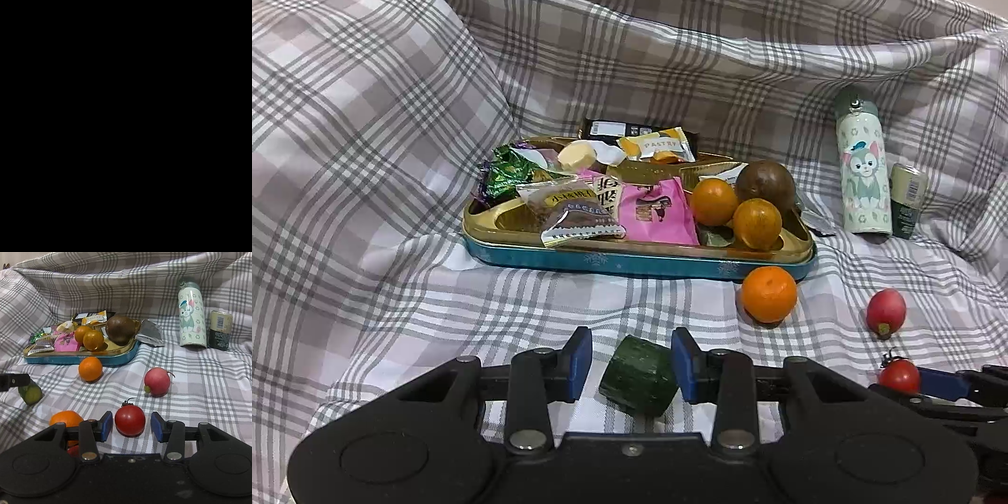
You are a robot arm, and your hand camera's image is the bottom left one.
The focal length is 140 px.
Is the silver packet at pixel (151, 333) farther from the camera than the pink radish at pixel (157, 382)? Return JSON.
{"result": true}

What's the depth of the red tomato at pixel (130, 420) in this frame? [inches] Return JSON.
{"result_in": 5.7}

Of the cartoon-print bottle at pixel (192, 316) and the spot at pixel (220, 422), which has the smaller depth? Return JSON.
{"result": "spot at pixel (220, 422)"}

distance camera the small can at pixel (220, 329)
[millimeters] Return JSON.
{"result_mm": 266}

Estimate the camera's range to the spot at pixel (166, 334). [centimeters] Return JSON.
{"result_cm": 34.4}

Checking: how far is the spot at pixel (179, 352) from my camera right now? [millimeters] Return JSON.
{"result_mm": 283}

